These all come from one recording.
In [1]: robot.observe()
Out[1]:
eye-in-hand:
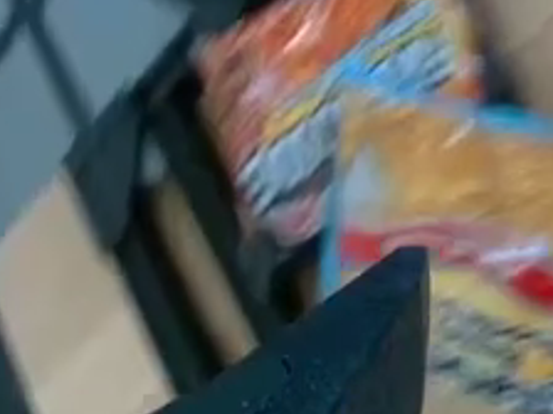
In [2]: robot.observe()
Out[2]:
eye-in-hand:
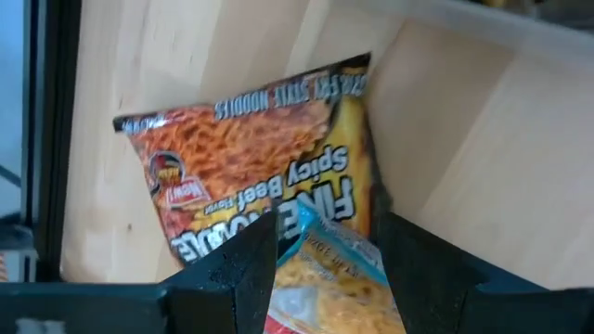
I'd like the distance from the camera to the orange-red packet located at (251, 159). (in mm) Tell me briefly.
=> Estimated at 143 mm.
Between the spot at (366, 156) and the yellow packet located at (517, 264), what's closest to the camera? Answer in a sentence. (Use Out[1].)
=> The nearer one is the yellow packet located at (517, 264).
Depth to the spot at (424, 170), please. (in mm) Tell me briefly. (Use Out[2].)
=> About 142 mm.
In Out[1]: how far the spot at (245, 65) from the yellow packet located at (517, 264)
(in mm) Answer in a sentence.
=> I get 154 mm.
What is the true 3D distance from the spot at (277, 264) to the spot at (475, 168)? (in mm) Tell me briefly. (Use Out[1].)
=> About 116 mm apart.
